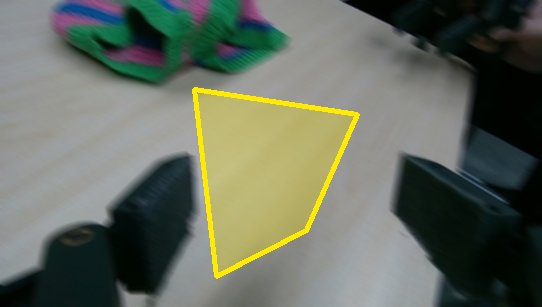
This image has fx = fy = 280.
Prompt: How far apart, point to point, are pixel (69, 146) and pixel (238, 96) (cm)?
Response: Roughly 12.4 cm in a straight line.

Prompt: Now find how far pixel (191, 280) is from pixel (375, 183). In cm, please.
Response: Roughly 14.1 cm.

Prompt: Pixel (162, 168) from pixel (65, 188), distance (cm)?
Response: The distance is about 10.1 cm.

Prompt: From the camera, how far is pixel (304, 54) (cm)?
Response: The camera is 30.8 cm from pixel (304, 54).

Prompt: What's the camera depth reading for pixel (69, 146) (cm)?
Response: Its depth is about 16.6 cm.

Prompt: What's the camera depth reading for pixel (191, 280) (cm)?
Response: Somewhere near 13.5 cm.

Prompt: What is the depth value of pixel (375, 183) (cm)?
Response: Depth: 20.5 cm.

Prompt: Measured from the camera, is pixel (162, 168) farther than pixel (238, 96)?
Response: No

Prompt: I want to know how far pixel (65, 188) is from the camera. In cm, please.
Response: 14.9 cm or so.

